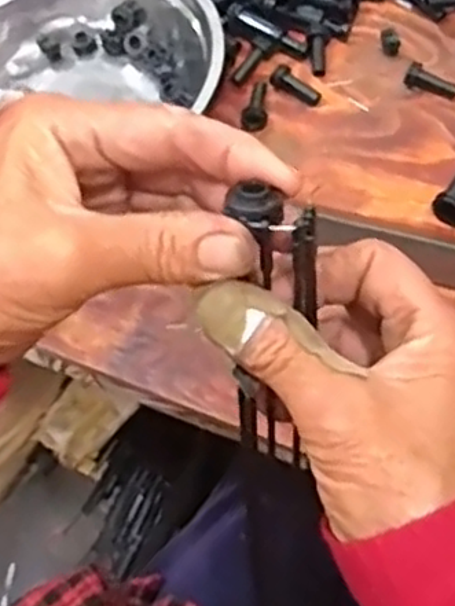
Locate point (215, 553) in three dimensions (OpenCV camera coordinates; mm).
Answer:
(-5, 163, 599)

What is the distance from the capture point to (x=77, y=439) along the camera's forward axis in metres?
1.186

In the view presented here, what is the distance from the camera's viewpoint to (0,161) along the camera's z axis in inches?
10.61

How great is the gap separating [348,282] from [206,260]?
0.179ft

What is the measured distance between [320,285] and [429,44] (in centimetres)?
35.9

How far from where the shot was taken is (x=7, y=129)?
0.273 meters

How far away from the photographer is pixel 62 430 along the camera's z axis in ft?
3.905

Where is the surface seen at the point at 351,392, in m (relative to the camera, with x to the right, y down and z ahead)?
(0.039, 0.027, 0.267)

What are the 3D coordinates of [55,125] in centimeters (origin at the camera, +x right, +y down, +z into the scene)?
(-5.4, -5.7, 26.9)

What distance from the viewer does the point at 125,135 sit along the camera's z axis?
0.274 metres

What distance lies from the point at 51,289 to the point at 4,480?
3.615 feet

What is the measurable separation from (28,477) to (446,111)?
3.099 feet

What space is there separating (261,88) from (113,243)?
0.356 metres

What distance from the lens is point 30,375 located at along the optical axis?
4.042ft

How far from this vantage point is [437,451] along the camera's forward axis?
264 millimetres

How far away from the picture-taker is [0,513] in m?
1.301

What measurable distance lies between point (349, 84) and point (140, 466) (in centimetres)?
73.1

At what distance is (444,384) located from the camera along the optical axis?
0.898 ft
